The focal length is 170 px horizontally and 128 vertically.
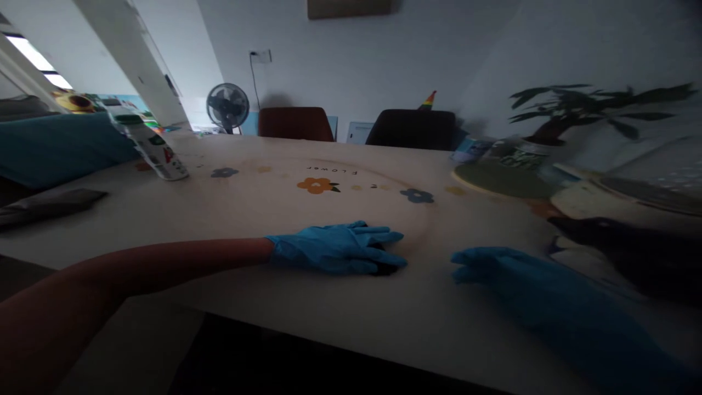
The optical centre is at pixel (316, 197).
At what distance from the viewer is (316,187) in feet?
1.474

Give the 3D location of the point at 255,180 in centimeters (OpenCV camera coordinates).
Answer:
(-17.1, -6.5, 47.9)

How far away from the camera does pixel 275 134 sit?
0.906 m

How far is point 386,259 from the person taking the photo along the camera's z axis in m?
0.248

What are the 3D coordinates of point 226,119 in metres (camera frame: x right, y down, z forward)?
(-0.776, -0.897, 1.477)

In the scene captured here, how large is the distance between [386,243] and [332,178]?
283mm

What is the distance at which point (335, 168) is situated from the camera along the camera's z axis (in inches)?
21.54

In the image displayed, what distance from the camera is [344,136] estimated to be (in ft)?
5.369

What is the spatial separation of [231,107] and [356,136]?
1.131m

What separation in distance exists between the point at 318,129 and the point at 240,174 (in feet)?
2.175

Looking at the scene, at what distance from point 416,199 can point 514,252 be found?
0.226m

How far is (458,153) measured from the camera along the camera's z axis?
0.612m

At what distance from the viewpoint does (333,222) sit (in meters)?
0.325

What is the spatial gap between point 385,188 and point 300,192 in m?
0.224

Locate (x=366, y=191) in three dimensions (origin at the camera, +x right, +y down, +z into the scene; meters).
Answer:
(0.129, -0.022, 0.437)

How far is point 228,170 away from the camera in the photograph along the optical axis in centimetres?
52.7

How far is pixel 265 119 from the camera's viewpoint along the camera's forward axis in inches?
35.02
